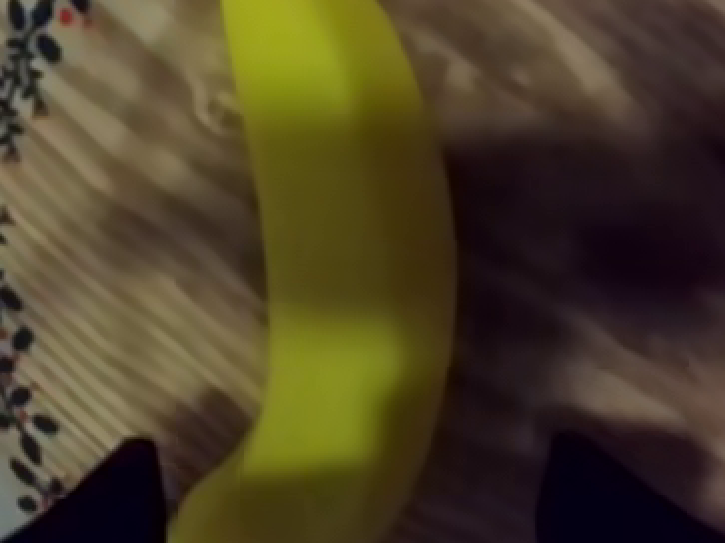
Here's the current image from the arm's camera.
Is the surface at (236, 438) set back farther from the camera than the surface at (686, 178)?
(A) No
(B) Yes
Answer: B
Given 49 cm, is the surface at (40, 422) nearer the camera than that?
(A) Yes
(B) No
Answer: A
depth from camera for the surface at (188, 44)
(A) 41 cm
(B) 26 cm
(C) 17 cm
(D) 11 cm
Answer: C
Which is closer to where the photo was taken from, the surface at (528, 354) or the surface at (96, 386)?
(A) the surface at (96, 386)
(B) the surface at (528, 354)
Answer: B
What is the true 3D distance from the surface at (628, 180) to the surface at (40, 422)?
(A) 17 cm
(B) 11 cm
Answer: A
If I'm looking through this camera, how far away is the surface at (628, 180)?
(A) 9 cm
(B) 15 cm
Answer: B
